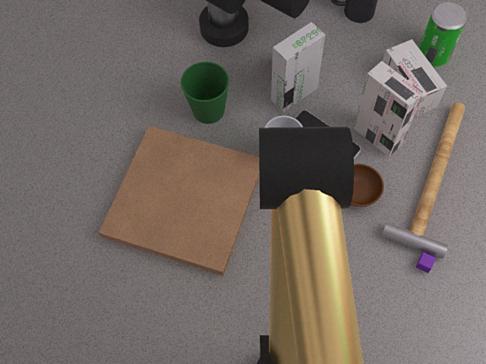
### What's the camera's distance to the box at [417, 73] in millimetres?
1170

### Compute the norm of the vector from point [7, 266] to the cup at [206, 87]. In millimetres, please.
493

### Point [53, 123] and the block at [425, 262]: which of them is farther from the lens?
point [53, 123]

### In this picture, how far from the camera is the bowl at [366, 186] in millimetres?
1146

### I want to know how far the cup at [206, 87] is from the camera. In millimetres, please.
1217

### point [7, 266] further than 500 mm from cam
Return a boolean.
True

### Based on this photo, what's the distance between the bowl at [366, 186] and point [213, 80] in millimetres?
352

